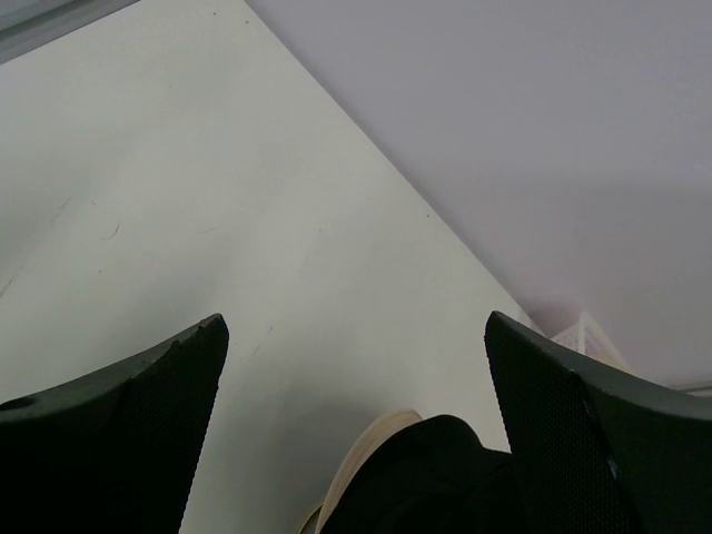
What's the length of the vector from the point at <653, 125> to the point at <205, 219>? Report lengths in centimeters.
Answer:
Estimated: 55.3 cm.
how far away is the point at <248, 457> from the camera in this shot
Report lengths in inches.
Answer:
I'd estimate 15.1 in.
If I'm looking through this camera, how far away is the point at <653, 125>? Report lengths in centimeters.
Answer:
About 54.0 cm from the camera.
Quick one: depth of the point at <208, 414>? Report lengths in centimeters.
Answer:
Estimated at 13.2 cm.
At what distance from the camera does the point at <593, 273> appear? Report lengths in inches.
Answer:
Looks like 29.1 in.
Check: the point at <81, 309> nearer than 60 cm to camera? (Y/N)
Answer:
Y
